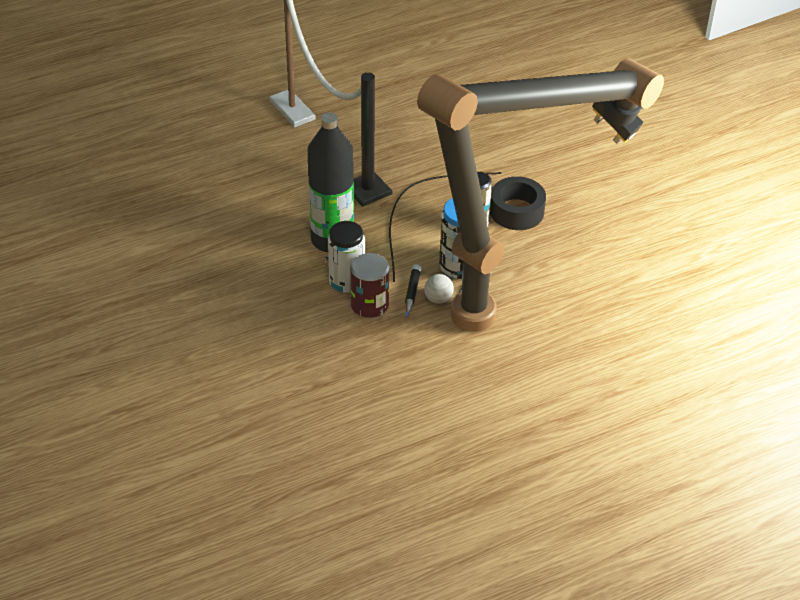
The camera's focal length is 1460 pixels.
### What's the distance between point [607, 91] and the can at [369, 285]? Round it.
That's roughly 2 feet.

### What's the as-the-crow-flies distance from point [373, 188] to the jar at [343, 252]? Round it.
Best guess: 1 foot.

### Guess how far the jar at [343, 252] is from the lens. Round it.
9 feet, roughly.

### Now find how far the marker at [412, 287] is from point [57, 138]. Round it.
I get 3 feet.

